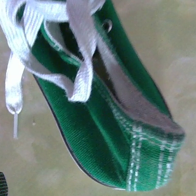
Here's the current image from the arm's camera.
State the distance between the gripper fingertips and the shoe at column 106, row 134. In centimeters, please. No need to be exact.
About 2 centimeters.

